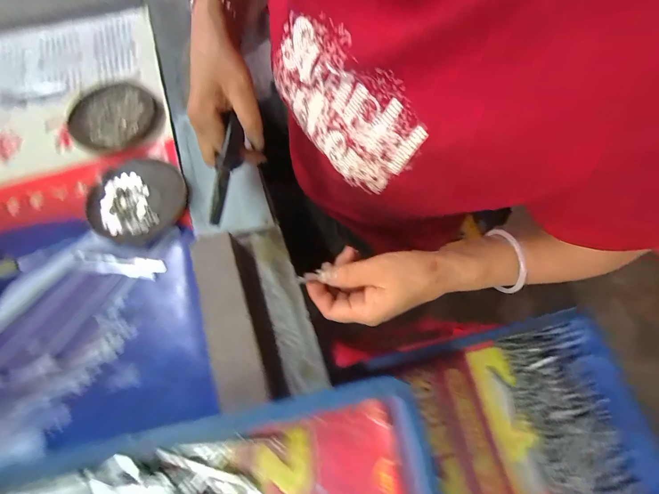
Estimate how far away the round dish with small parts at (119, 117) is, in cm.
39.1
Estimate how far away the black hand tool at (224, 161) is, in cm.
28.3
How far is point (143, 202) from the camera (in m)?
0.34
